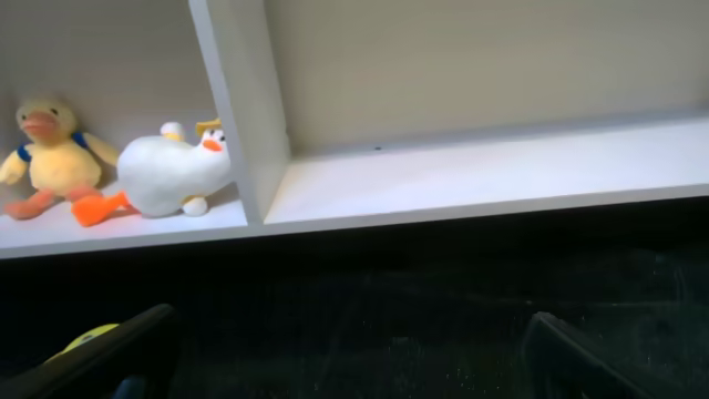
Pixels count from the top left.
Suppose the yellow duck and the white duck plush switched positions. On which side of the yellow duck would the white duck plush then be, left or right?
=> left
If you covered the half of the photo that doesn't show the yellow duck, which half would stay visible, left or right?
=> left
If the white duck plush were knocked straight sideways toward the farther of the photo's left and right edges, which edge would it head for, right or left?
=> right
